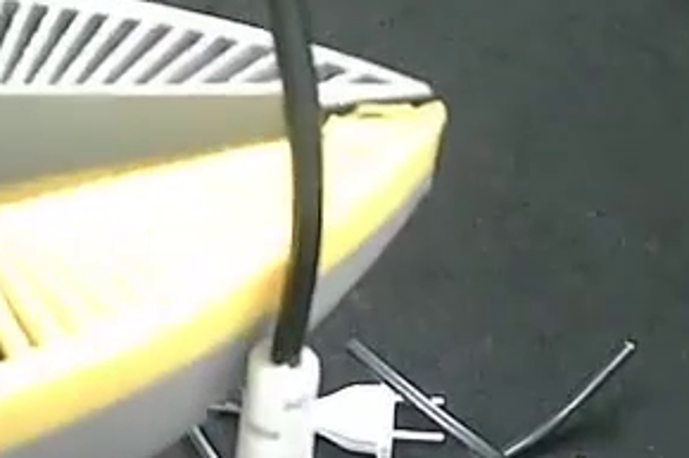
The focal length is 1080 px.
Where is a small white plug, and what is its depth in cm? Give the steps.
Position in the image: (357, 416)
Edge pixels: (353, 452), (398, 400)
Size in the image = √((398 − 353)² + (452 − 400)²) = 69 px
True size ≈ 2.1 cm
Depth = focal length × true size ÷ size in the image = 1080 × 2.1 ÷ 69 = 32.9 cm
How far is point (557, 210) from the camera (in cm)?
36.2
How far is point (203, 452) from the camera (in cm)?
31.0
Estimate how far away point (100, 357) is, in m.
0.094
